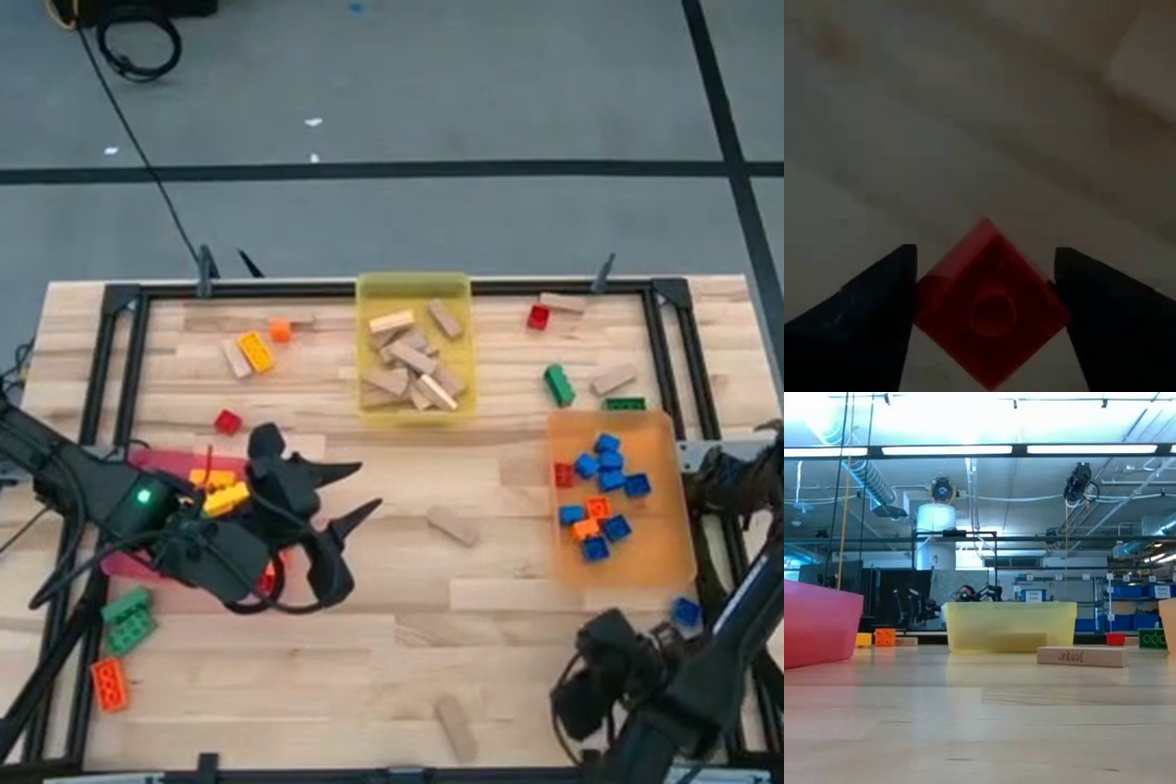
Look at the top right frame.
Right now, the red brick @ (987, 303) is 2.5 cm from the gripper tips.
